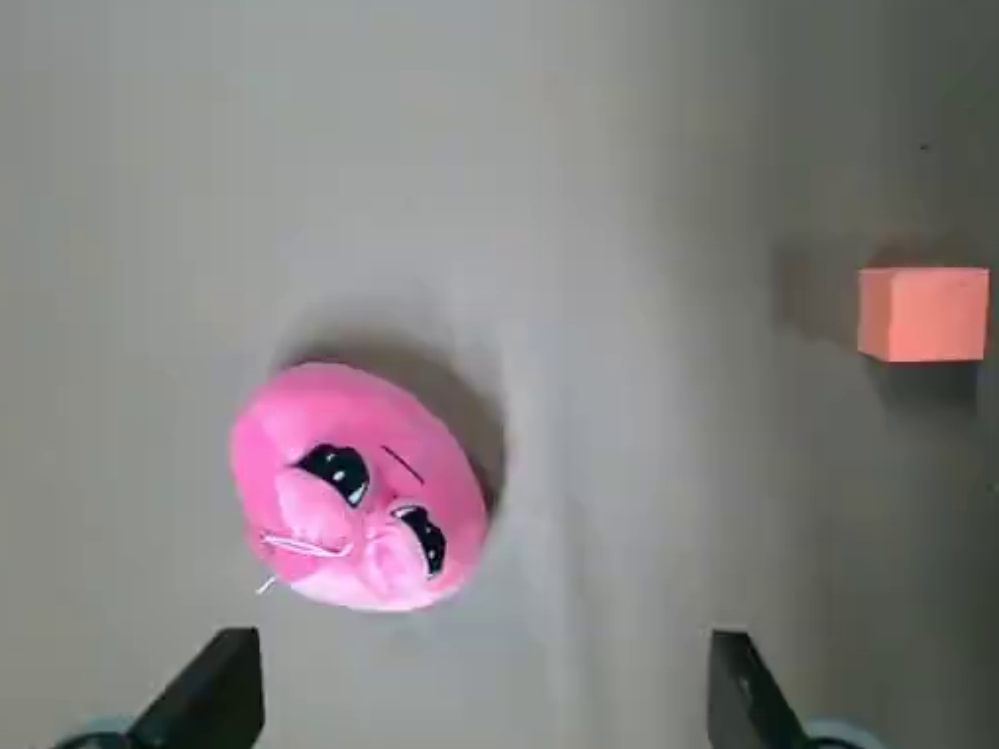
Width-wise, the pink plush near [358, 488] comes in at 15 cm.
